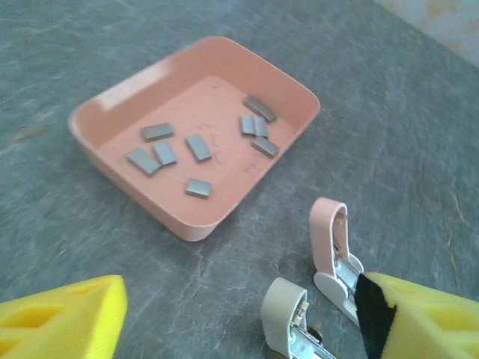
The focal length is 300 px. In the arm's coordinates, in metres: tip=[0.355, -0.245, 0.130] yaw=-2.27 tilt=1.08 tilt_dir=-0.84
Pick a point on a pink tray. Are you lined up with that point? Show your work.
Pink tray: pixel (193, 90)
Where the gripper would land if it went straight down: (195, 336)
Error right in the image ≈ -0.022 m
Error up in the image ≈ 0.223 m
Image right, in the arm's axes = (cos(yaw), sin(yaw)) = (cos(-2.27), sin(-2.27)) = (-0.644, -0.765)
Image up, in the arm's axes = (-sin(yaw), cos(yaw)) = (0.765, -0.644)
Move = error right * image right + error up * image up = -0.022 * (-0.644, -0.765) + 0.223 * (0.765, -0.644) = (0.185, -0.127) m
Target = tip + move = (0.355, -0.245) + (0.185, -0.127) = (0.540, -0.372) m
Length of the move = sqrt(0.185^2 + (-0.127)^2) = 0.224 m
Lined up (within 0.02 m)? 0.224 >= 0.02, so no
